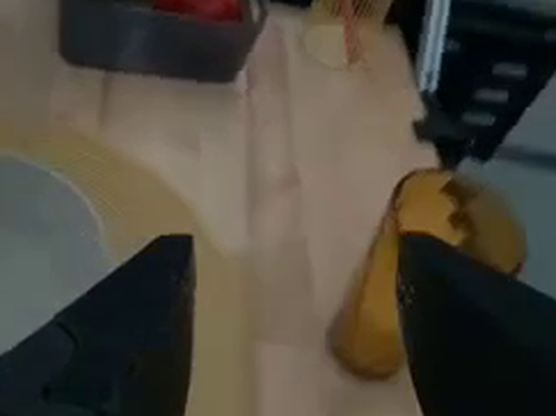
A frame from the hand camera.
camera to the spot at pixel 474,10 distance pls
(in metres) 0.934
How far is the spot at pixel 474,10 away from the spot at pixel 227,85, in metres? 0.382
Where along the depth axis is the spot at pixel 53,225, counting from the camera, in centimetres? 52.1
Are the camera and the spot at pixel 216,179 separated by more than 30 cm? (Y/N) Y
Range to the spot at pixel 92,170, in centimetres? 61.6
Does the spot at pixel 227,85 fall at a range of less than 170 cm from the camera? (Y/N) Y
